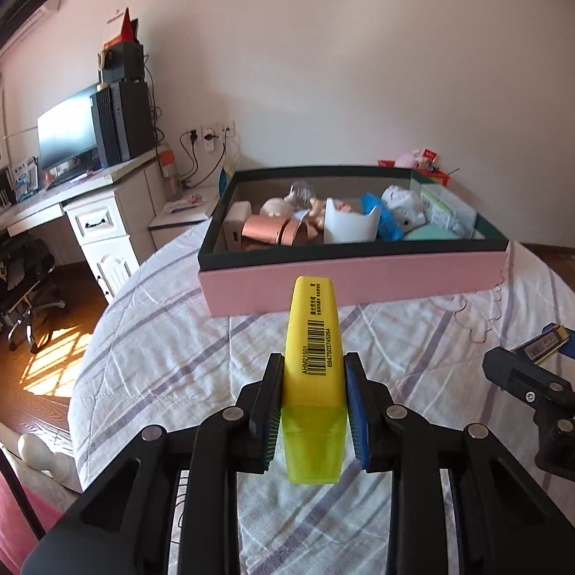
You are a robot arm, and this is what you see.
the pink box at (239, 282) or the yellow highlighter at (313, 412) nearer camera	the yellow highlighter
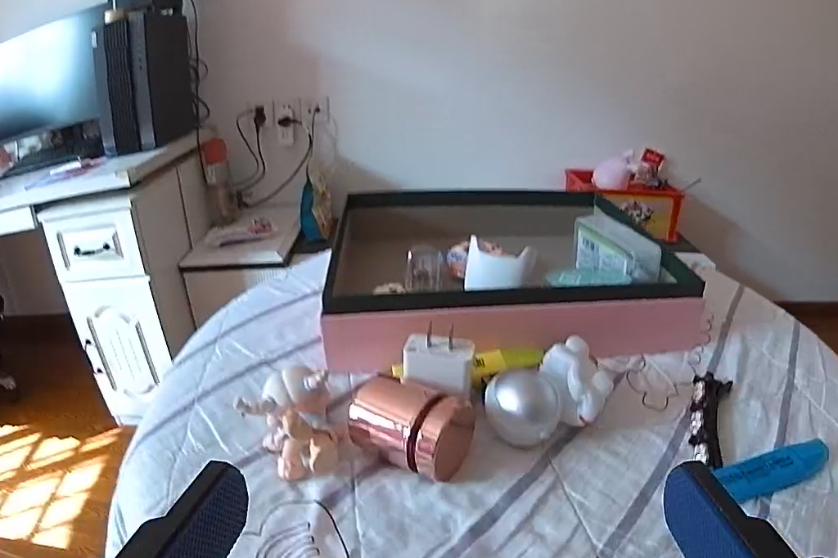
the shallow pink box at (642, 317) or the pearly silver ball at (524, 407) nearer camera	the pearly silver ball
